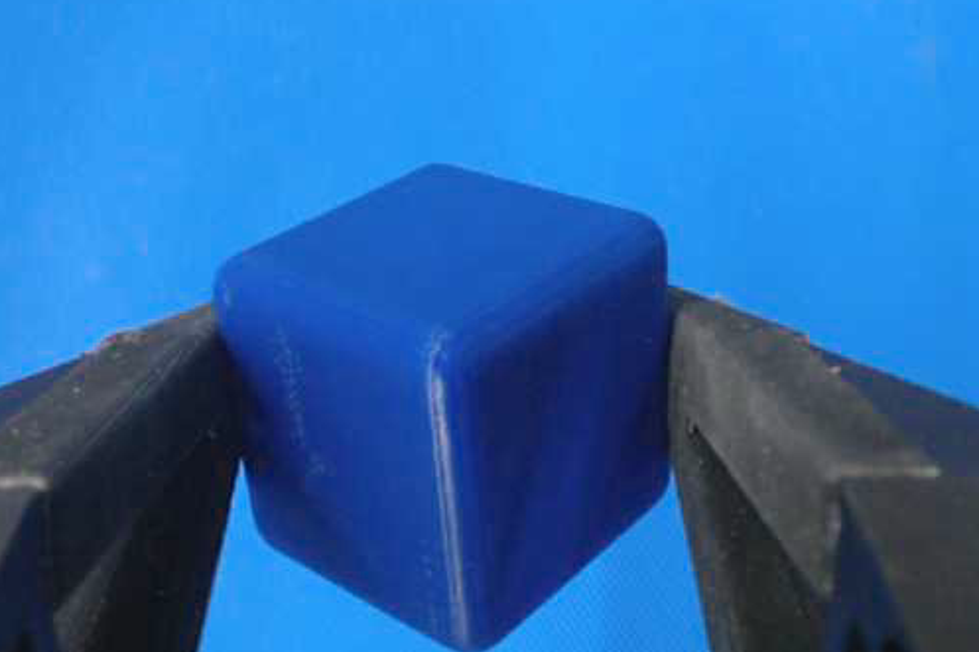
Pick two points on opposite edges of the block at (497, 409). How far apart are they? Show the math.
True size ≈ 4.6 cm
Opposite edges: (251, 409), (666, 409)
Size in pixels = 666 - 251 = 415 px
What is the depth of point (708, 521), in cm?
13.1
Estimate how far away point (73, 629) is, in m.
0.121
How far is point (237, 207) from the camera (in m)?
0.267
